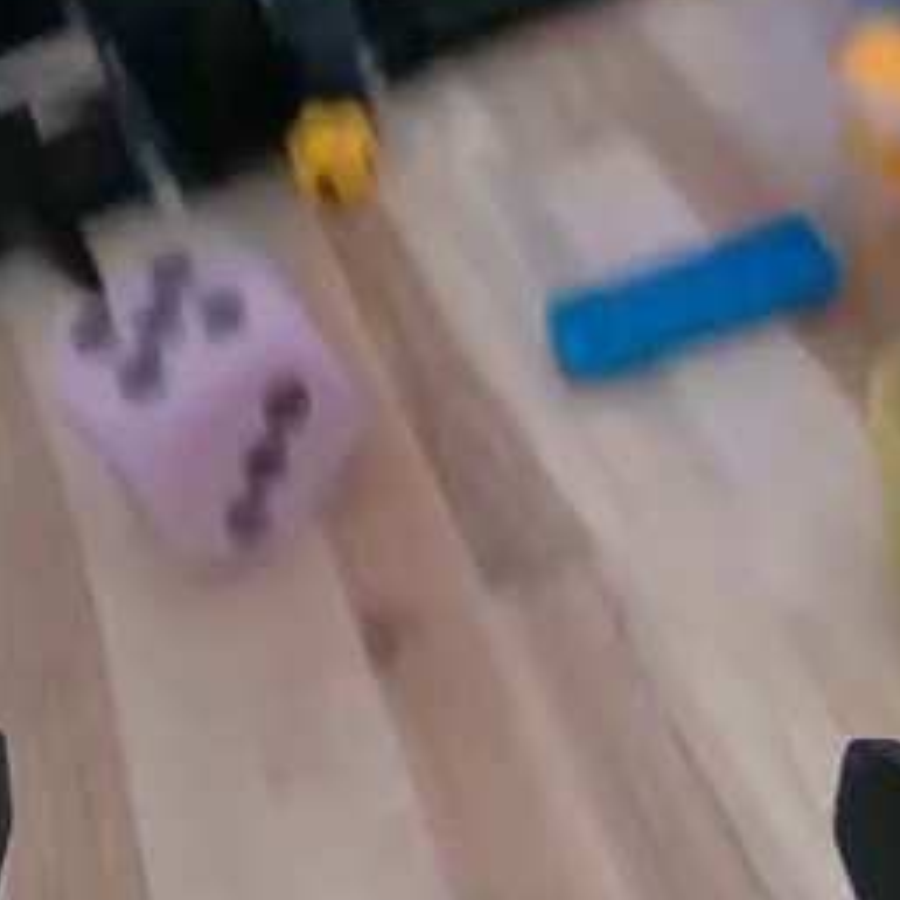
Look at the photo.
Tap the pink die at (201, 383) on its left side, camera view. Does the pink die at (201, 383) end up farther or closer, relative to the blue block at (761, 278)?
closer
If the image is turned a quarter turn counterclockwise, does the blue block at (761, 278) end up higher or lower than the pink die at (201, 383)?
higher
